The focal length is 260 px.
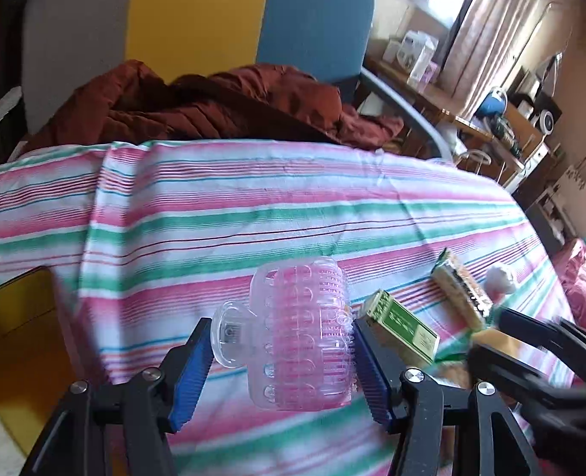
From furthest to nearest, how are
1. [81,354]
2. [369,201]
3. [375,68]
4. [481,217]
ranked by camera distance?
[375,68]
[481,217]
[369,201]
[81,354]

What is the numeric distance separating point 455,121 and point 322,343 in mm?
1011

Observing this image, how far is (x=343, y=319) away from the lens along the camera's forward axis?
0.330 feet

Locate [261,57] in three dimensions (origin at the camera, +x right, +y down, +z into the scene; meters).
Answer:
(-0.087, -0.535, 0.638)

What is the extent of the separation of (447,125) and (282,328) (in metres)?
1.142

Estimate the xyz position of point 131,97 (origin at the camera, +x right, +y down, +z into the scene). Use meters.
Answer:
(-0.260, -0.236, 0.326)

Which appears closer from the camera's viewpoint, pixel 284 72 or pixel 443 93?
pixel 284 72

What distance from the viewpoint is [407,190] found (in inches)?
13.73

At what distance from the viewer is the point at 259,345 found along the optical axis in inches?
3.76

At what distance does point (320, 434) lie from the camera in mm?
142

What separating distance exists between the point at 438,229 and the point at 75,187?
1.449ft

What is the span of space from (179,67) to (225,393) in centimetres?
78.1

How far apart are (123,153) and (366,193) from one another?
292 millimetres

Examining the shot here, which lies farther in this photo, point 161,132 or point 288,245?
point 161,132

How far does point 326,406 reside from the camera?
85 mm

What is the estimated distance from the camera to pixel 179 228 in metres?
0.207

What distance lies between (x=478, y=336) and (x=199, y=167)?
33.7cm

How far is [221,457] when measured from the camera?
0.115 m

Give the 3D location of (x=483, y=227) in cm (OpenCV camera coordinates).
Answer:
(34.1, -2.3, 37.8)

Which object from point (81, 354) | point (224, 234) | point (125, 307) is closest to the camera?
point (81, 354)

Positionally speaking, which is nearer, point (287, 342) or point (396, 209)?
point (287, 342)

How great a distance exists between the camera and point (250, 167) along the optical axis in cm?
27.7

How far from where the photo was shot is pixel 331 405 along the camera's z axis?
0.280 ft
